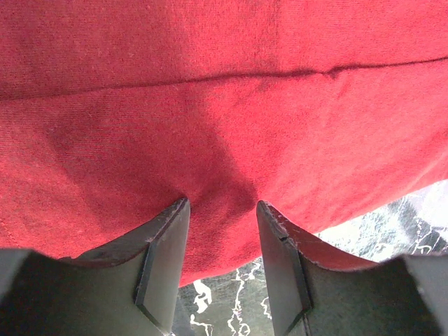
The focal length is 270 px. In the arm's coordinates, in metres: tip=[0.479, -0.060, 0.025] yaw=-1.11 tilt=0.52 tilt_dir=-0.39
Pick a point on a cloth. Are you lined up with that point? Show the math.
Cloth: pixel (305, 106)
Spot straight below the gripper: (216, 198)
Gap right in the picture ≈ 0.051 m
Gap up in the picture ≈ 0.048 m
Picture right, in the arm's axes = (cos(yaw), sin(yaw)) = (cos(-1.11), sin(-1.11)) = (0.445, -0.896)
Picture up, in the arm's axes = (-sin(yaw), cos(yaw)) = (0.896, 0.445)
Move = gap right · picture right + gap up · picture up = 0.051 · (0.445, -0.896) + 0.048 · (0.896, 0.445) = (0.066, -0.024) m
New position = tip + move = (0.479, -0.060) + (0.066, -0.024) = (0.545, -0.084) m
Length of the move = √(0.066² + (-0.024)²) = 0.070 m
Lined up (within 0.02 m)? 0.070 ≥ 0.02, so no
